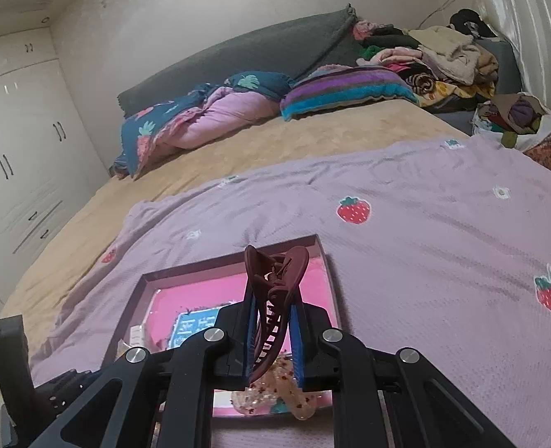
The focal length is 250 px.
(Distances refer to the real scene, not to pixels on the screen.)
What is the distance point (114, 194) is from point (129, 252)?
85.7 centimetres

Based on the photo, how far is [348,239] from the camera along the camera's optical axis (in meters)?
0.36

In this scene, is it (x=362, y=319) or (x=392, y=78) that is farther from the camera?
(x=392, y=78)

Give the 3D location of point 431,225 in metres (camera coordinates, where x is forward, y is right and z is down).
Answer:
(0.323, 0.229, 0.002)

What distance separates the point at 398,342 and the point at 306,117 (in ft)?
3.41

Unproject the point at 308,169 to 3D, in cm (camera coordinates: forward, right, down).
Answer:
(58.7, 7.7, -12.8)

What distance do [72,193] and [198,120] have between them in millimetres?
1861

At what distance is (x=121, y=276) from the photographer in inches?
17.60

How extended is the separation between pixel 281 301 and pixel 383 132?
722 millimetres

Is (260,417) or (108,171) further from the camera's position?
(108,171)

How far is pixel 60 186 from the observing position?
182.6 centimetres

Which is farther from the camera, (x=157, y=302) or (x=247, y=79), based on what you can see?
(x=247, y=79)

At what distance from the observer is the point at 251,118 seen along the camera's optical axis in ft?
4.00

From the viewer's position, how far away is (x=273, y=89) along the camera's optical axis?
1155mm

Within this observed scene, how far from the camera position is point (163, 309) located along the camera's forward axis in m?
0.36

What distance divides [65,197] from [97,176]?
1.810 ft

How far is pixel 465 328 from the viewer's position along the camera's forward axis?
0.627ft

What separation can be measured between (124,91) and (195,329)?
97.49 inches

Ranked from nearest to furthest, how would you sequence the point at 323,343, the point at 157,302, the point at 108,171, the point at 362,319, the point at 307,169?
the point at 323,343 → the point at 362,319 → the point at 157,302 → the point at 307,169 → the point at 108,171

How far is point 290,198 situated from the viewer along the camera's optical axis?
0.51 m

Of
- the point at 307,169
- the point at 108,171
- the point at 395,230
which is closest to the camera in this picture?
the point at 395,230

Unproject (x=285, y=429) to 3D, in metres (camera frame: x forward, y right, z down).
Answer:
(0.178, 0.010, 0.190)

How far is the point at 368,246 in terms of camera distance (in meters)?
0.34
